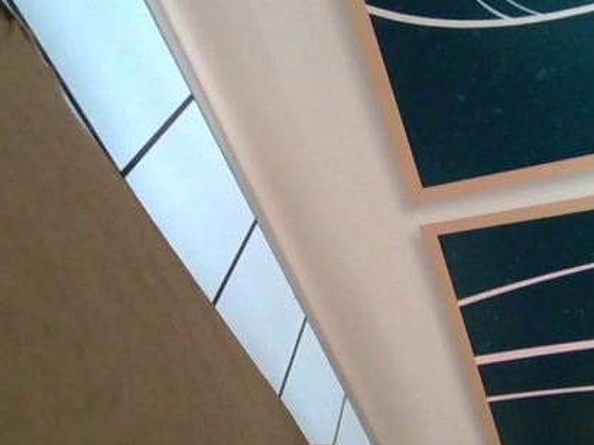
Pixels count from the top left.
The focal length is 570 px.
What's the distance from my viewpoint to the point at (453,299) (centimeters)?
47.3 cm
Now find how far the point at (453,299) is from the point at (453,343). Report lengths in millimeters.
51 mm
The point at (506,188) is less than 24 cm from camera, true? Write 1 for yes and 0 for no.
0
